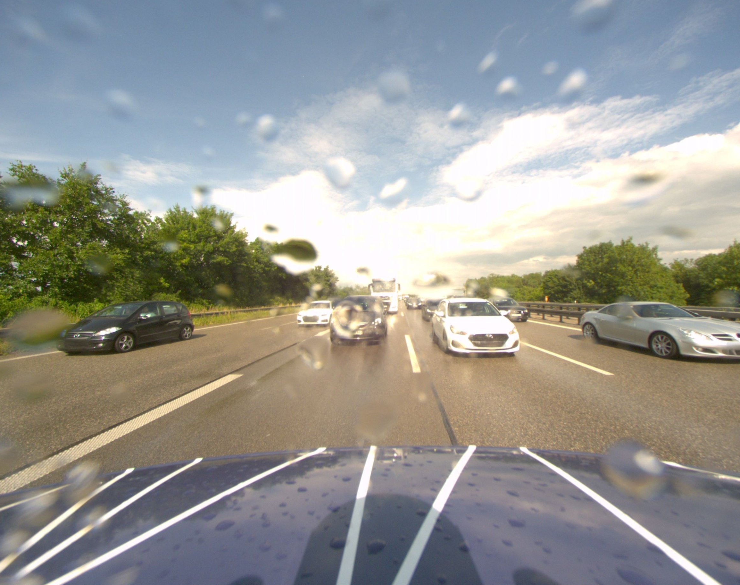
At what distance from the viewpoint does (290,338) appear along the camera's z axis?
11988mm

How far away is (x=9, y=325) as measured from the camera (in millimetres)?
11838

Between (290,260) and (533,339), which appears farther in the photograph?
(290,260)

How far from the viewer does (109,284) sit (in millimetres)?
16143

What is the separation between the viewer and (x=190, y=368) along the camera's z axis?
7139 mm

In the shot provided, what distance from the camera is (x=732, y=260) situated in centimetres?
2902

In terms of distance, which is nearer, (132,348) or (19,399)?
(19,399)

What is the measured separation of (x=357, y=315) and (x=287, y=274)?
3164cm

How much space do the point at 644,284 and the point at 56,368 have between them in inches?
2639

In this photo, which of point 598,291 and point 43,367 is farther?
point 598,291

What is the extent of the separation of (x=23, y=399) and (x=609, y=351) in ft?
43.2

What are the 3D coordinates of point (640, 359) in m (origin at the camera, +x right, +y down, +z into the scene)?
(6.76, 1.67, 7.16)

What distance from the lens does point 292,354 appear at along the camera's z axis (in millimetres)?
8687

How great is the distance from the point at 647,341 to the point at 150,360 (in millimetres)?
13021

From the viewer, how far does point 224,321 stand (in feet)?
67.0

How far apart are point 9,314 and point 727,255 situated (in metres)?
54.8

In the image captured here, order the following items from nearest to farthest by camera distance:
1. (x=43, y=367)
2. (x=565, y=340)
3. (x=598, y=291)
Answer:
(x=43, y=367), (x=565, y=340), (x=598, y=291)

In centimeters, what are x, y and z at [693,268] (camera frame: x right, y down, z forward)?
(7673, -553, 6840)

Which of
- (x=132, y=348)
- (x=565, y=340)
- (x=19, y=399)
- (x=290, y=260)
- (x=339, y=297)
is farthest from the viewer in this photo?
(x=339, y=297)

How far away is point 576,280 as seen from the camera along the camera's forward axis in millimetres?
54698

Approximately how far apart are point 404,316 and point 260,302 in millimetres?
18752

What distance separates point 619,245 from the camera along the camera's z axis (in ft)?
157

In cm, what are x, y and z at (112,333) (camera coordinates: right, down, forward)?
(-758, 121, 867)
